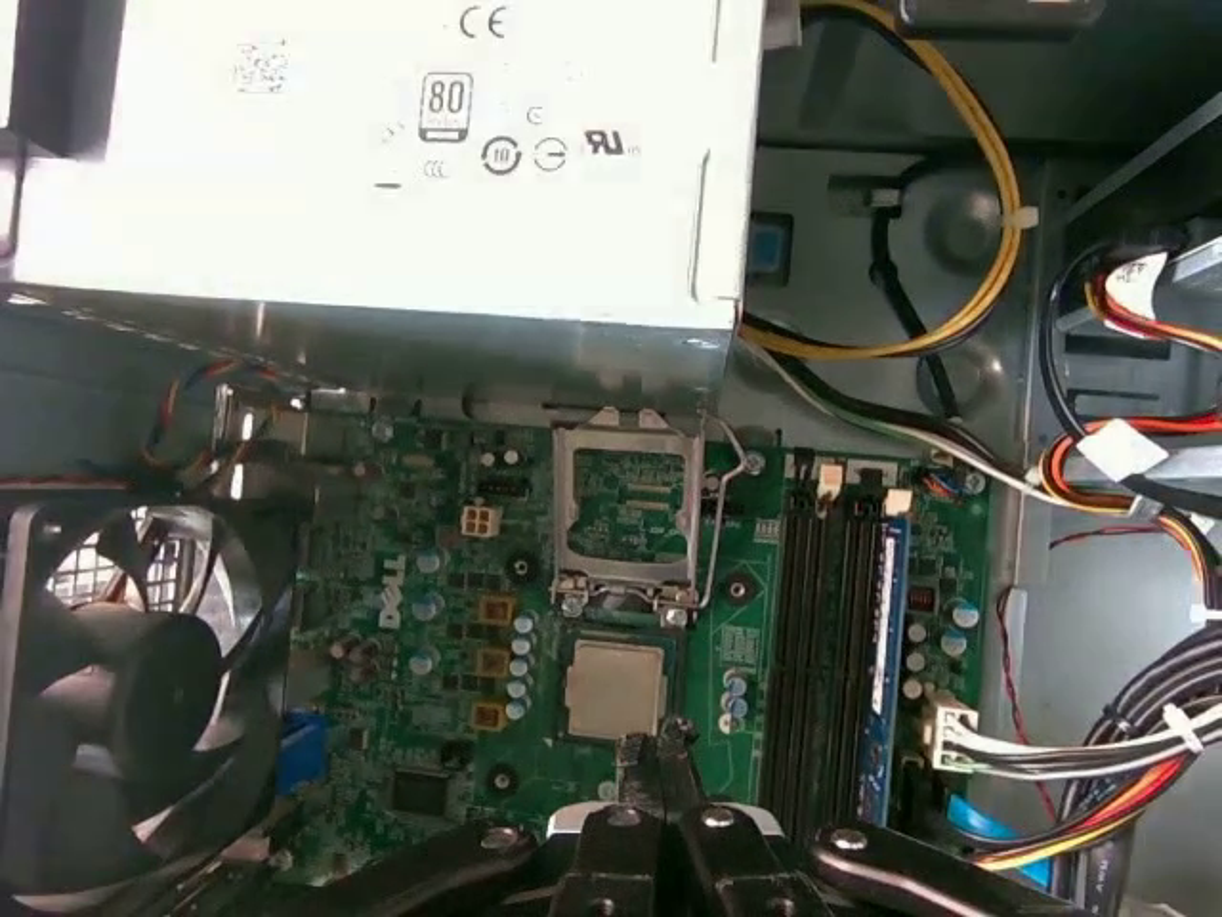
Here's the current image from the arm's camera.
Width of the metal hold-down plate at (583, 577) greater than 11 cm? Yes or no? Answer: No.
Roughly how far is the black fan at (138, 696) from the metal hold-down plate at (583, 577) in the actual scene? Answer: 13.5 cm.
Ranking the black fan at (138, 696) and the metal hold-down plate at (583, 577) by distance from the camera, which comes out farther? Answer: The metal hold-down plate.
